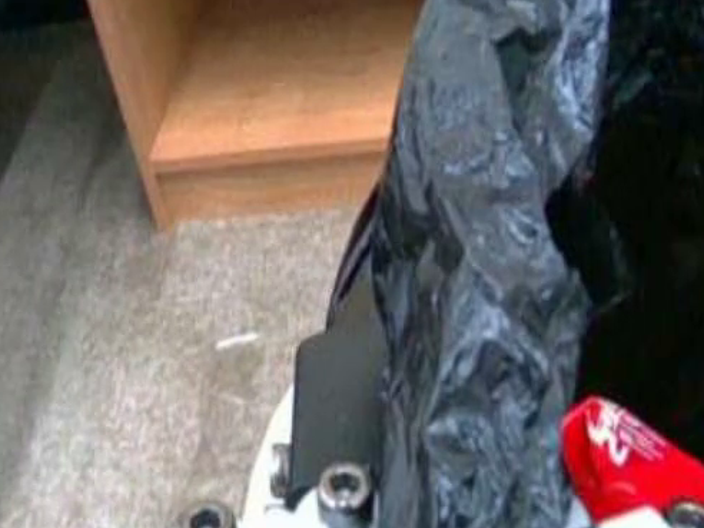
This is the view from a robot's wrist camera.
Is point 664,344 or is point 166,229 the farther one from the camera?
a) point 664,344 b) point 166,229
b
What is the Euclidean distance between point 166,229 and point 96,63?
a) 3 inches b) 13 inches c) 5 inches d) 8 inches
b
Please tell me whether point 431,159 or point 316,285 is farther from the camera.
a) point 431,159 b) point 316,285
b
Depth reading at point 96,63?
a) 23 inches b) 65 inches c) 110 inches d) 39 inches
d
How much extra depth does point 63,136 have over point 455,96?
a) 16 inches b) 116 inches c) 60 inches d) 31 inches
d
